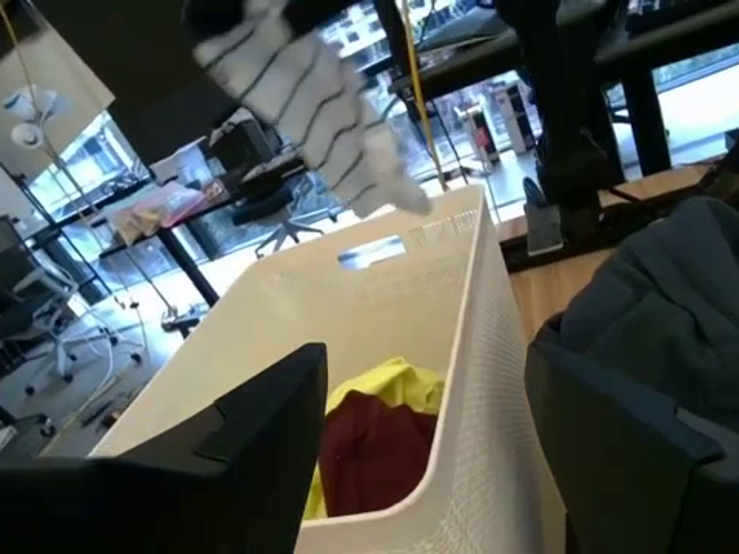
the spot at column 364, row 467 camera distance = 0.392 meters
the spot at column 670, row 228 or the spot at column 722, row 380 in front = The spot at column 722, row 380
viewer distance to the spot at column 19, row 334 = 3.623 meters
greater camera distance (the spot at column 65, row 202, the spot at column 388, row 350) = The spot at column 65, row 202
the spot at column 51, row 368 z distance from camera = 3.821 meters
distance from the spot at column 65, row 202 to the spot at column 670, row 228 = 4.395 meters
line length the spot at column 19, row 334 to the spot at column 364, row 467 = 4.113 meters
